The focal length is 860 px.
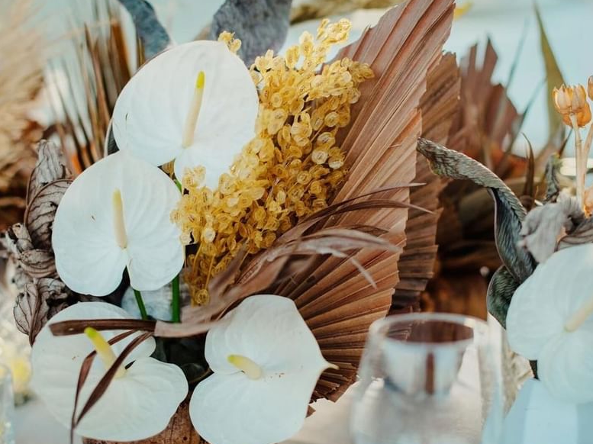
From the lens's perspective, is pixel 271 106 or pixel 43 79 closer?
pixel 271 106

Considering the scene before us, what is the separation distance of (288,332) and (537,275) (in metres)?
0.14

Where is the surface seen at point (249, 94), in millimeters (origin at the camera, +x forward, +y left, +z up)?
(519, 28, 76)

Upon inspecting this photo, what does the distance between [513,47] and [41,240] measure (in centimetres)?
185

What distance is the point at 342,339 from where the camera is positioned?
553 millimetres

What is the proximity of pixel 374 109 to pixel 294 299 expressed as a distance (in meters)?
0.13

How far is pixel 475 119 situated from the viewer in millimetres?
828

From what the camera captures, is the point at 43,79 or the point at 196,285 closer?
the point at 196,285

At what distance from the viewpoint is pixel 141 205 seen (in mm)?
511

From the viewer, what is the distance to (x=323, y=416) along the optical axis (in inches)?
30.2

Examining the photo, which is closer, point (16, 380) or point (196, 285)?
point (196, 285)

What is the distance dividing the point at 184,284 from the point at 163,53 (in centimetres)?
15

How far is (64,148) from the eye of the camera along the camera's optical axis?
712 mm

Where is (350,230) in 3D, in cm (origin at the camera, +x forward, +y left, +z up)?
(47, -3, 0)

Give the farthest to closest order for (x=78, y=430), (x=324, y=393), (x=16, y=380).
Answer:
1. (x=16, y=380)
2. (x=324, y=393)
3. (x=78, y=430)

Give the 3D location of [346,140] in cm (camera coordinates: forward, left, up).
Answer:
(55, -3, 5)

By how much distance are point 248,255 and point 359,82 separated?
0.13m

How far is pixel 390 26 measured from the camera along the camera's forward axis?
551 mm

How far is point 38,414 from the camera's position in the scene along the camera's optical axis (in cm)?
78

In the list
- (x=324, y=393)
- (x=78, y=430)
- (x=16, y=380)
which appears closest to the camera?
(x=78, y=430)

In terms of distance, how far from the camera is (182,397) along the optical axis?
0.51m

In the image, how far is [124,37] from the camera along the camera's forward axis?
2.72 feet

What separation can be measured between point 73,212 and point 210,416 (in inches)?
5.8
